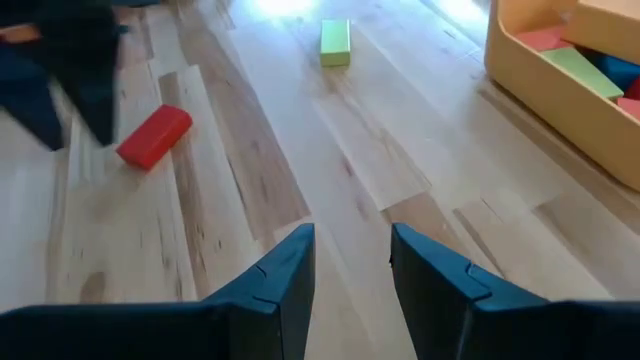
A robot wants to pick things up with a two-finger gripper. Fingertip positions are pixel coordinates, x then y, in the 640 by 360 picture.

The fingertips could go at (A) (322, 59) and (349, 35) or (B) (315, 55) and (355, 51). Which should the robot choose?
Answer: B

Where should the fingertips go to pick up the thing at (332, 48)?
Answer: [[312, 46], [359, 43]]

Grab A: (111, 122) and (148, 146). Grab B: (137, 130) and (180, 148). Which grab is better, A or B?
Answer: B

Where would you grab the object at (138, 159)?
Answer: [[124, 132], [190, 148]]

